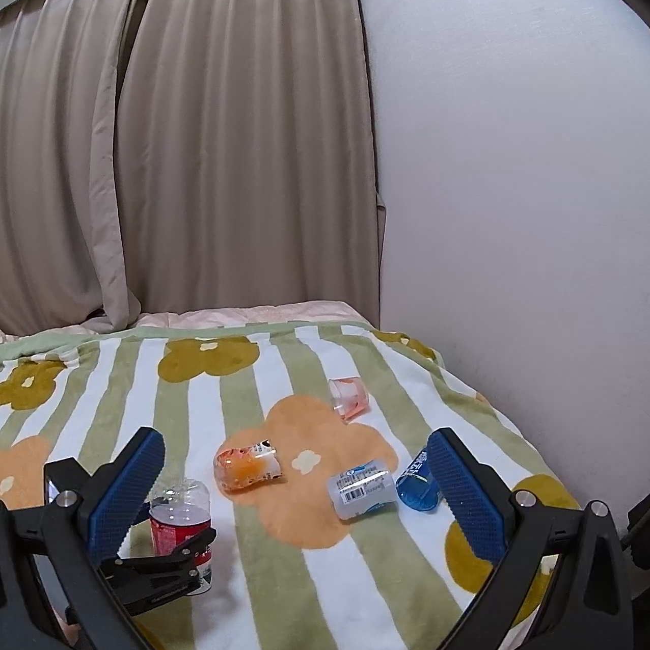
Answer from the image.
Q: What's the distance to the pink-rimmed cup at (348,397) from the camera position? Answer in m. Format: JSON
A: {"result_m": 0.532}
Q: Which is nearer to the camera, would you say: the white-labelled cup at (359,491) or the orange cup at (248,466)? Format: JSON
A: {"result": "white-labelled cup"}
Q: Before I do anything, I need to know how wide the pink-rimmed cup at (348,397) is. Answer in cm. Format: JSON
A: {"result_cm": 6.3}
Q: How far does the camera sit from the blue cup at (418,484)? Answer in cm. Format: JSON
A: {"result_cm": 32.8}
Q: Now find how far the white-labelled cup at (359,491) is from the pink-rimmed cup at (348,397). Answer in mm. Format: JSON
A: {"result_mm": 225}
